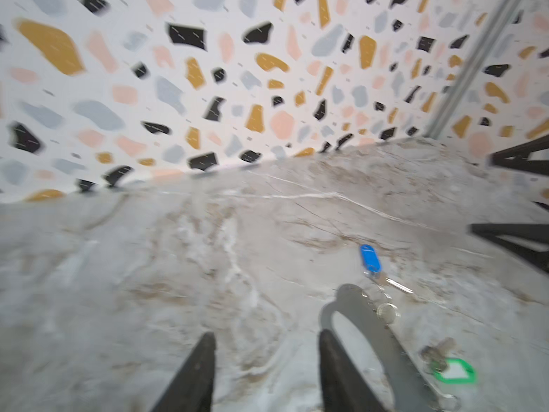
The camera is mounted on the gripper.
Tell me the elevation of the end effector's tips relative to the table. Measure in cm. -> 17.3
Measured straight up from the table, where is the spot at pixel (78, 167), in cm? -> 2.9
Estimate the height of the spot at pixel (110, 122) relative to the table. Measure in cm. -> 9.2
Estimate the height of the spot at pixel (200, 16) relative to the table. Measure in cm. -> 21.8
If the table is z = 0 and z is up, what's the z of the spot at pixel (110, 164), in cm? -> 2.5
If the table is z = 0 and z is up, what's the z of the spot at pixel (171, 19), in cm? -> 21.4
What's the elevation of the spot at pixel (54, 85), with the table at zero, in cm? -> 14.4
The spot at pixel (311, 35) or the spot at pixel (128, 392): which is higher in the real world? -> spot at pixel (311, 35)
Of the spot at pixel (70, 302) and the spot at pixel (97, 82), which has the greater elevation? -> spot at pixel (97, 82)
